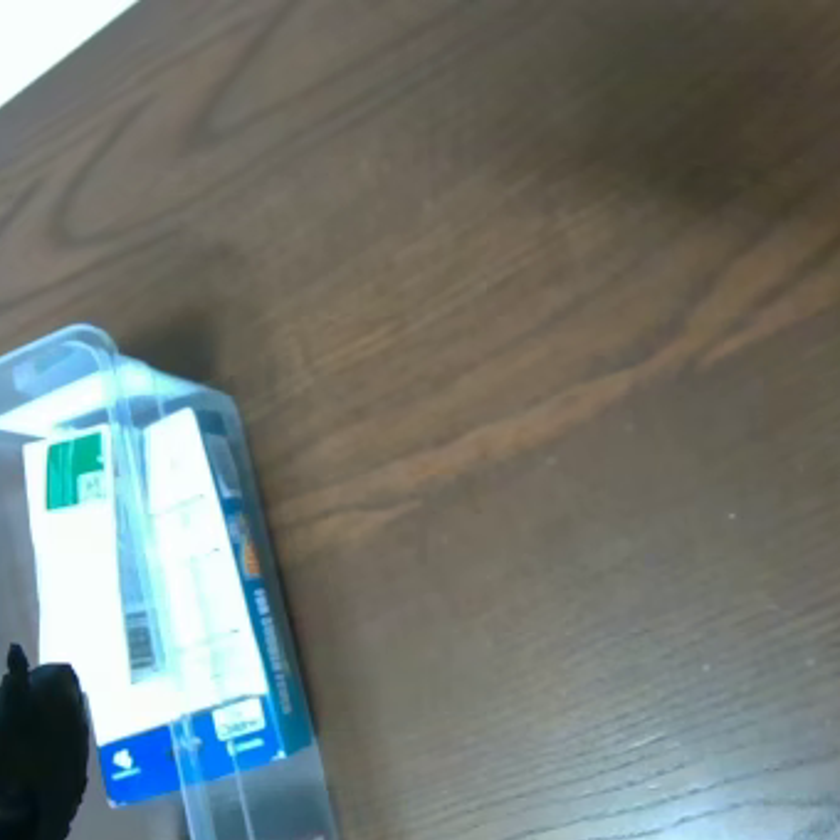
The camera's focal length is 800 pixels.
left or right the container @ [60, 386] ... Left.
the container @ [60, 386] z distance from camera ... 37.5 centimetres.
